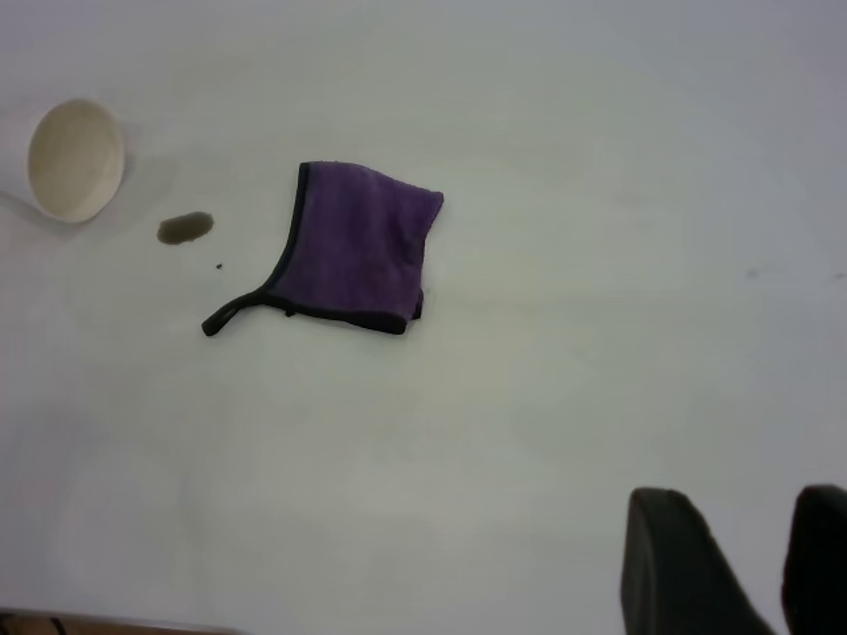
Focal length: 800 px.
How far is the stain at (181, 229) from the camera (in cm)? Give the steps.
Physical size ≈ 4.2 cm
Edge pixels: (157, 236), (213, 220)
Size in the image = √((213 - 157)² + (236 - 220)²) = 58 px
Depth = focal length · physical size / size in the image = 800 · 4.2 / 58 = 57.9 cm
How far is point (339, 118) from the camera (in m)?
0.64
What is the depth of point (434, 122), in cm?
63.7
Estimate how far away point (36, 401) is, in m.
0.53
